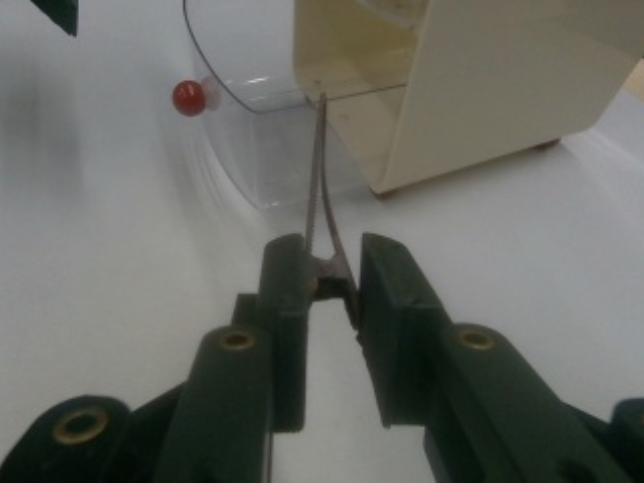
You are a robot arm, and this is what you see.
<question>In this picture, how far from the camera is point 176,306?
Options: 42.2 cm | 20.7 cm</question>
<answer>20.7 cm</answer>
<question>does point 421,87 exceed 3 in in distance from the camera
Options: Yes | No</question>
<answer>Yes</answer>
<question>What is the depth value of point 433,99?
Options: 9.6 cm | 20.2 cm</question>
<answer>20.2 cm</answer>
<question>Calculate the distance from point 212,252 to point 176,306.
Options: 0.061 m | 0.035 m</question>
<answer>0.035 m</answer>
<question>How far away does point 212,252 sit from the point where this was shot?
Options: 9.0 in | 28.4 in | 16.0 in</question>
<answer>9.0 in</answer>
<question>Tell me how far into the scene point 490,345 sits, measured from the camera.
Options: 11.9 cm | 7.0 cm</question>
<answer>7.0 cm</answer>
